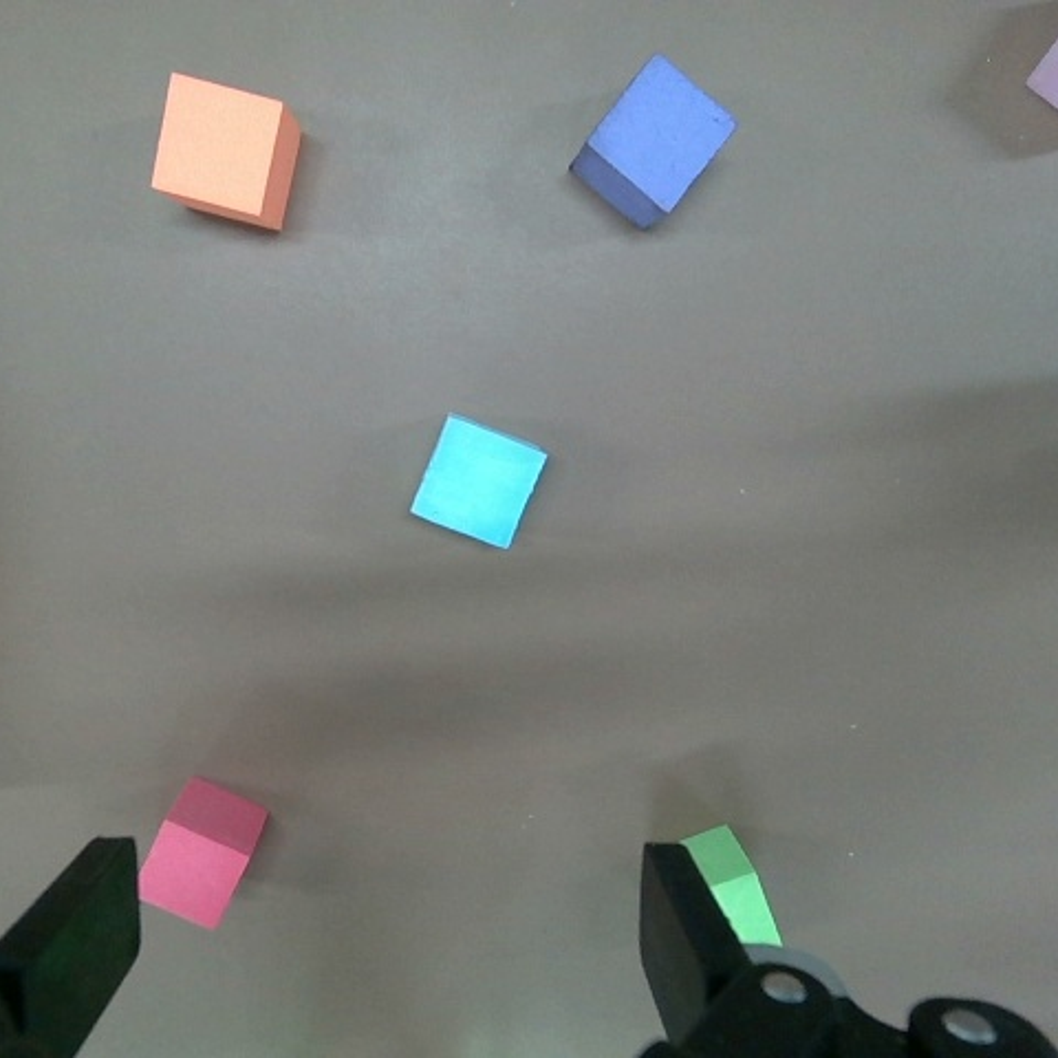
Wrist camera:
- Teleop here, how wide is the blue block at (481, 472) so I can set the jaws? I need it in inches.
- About 2.3 inches, judging by the image.
